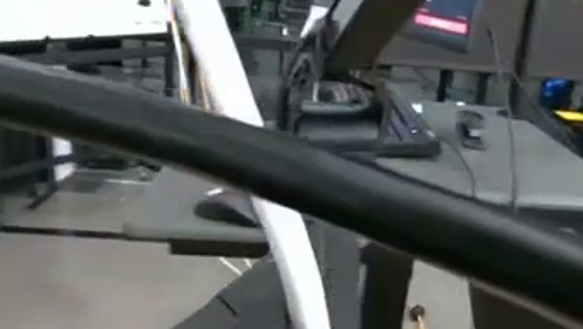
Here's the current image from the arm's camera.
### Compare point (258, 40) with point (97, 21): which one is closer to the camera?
Point (97, 21)

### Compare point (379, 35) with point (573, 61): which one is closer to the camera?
Point (379, 35)

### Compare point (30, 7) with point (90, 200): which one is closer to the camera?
Point (30, 7)

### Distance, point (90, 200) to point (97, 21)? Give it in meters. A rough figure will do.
0.9 m

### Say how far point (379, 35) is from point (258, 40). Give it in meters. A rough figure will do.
2.9 m

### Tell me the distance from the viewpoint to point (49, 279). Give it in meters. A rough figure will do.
2.3 m

